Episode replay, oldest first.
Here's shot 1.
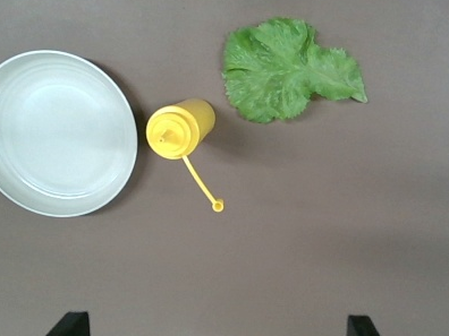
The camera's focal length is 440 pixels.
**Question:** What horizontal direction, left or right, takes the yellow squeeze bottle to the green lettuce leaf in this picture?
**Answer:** right

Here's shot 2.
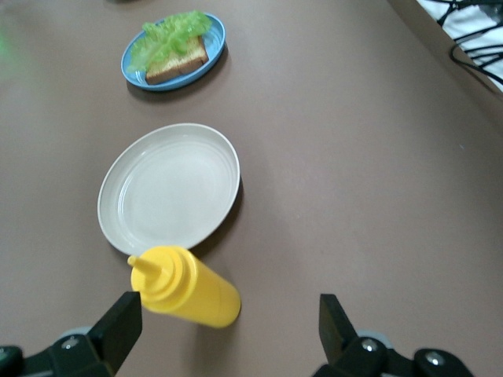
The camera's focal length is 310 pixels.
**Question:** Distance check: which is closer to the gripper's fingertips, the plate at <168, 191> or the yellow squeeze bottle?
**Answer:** yellow squeeze bottle

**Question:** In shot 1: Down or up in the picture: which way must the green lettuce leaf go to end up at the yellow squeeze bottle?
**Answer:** down

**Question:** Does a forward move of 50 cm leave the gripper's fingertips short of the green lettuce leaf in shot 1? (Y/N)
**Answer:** N

